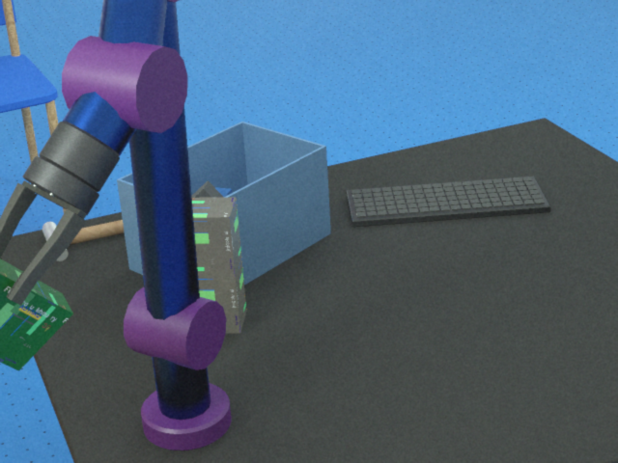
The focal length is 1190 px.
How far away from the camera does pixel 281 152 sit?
2110 mm

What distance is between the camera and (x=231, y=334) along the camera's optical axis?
183.5cm

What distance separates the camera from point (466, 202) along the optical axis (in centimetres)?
215.7

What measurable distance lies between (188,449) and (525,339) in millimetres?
539

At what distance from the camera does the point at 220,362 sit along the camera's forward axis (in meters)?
1.768

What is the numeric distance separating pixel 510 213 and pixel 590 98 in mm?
2374

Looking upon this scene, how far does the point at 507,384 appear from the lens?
167.8cm

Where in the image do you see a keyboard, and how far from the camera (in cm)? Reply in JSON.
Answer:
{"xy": [446, 201], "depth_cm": 216.5}

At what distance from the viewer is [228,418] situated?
1.612 m

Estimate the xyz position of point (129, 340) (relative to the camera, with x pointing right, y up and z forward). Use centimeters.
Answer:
(-23.4, -14.2, 154.9)

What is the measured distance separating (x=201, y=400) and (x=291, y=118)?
9.335 ft

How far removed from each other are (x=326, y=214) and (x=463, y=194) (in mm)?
274

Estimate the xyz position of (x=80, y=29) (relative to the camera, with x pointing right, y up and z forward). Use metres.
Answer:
(-1.049, 0.930, 5.455)

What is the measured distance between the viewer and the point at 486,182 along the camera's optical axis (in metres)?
2.224

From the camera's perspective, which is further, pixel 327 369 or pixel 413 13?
pixel 413 13

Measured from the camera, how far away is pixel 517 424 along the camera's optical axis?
159.4 centimetres

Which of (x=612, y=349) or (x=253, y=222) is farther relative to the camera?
(x=253, y=222)

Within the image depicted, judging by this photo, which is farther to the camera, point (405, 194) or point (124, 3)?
point (405, 194)
